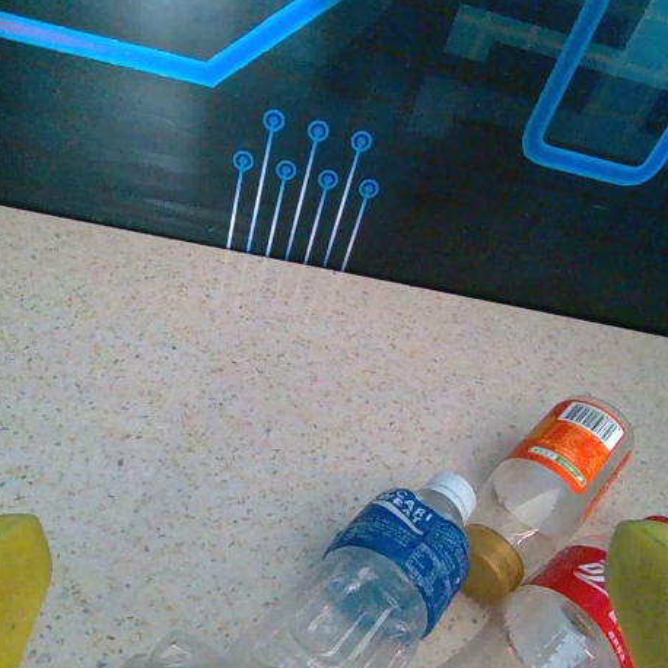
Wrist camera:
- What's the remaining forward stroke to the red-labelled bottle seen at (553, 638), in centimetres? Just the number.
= 10.2
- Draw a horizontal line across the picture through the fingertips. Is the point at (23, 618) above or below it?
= below
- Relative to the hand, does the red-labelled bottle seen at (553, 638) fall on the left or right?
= right
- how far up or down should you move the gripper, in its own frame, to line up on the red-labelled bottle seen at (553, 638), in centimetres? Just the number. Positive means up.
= -16.7
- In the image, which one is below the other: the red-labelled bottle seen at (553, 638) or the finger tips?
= the red-labelled bottle seen at (553, 638)
